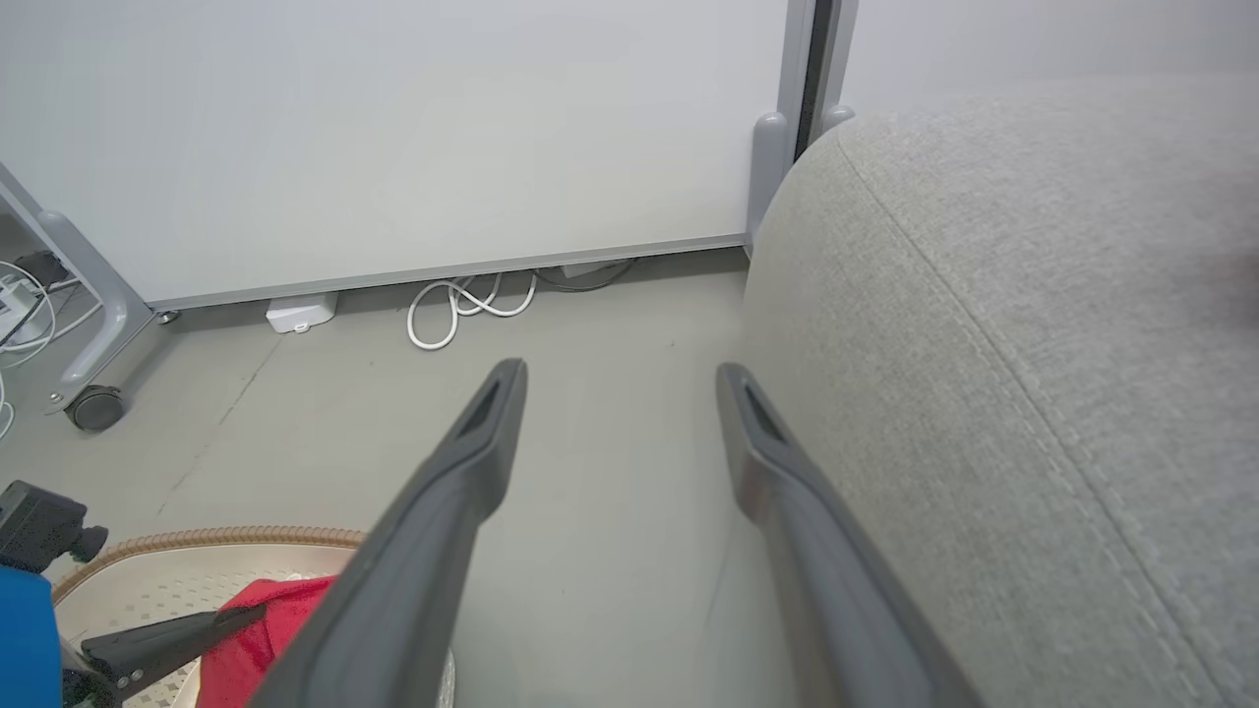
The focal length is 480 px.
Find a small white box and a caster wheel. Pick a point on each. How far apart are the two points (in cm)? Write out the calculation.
Small white box: pixel (295, 313), depth ≈ 73.9 cm
Caster wheel: pixel (93, 411), depth ≈ 62.2 cm
Offset in the image plane ≈ 25.9 cm
Depth offset = 73.9 - 62.2 = 11.7 cm
Distance = √(offset in the image plane² + depth offset²) = √(25.9² + 11.7²) = 28.4 cm
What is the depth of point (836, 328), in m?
0.23
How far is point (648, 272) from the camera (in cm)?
77.0
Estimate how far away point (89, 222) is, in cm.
61.4
